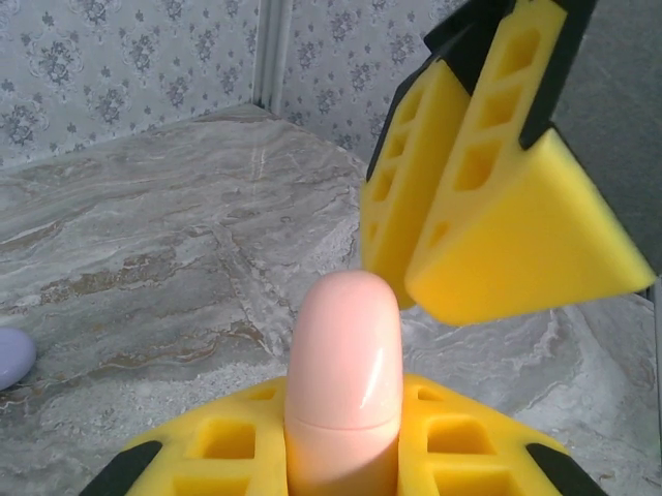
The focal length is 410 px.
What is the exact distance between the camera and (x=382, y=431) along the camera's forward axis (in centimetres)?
6.3

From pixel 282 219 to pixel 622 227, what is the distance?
0.450m

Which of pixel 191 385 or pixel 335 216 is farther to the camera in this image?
pixel 335 216

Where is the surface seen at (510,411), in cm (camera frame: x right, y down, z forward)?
(15.4, 14.4, 35.6)

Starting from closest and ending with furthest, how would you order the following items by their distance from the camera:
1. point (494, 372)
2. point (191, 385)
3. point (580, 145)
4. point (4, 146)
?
point (580, 145) → point (191, 385) → point (494, 372) → point (4, 146)

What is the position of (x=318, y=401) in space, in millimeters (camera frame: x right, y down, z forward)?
(-3, 24, 63)

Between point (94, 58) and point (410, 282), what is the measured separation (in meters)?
0.597

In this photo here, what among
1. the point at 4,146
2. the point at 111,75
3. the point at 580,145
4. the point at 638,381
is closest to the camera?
the point at 580,145

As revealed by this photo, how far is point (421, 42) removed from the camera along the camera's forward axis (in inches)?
24.48

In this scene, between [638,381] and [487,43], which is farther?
[638,381]

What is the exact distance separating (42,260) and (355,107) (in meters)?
0.542

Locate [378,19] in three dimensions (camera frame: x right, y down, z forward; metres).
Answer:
(0.067, -0.366, 0.641)

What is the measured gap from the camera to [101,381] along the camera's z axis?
301 millimetres

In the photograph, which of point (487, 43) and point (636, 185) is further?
point (487, 43)

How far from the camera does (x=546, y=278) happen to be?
7.2 centimetres

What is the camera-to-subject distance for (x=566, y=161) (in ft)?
0.202

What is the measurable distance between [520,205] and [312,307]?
3.9 centimetres

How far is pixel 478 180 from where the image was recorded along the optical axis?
0.080m

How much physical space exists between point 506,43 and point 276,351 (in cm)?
31.4

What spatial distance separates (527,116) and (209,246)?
0.407 m

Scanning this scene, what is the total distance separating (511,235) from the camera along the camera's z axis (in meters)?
0.068

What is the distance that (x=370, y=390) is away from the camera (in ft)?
0.207

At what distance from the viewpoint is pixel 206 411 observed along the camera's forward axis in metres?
0.071
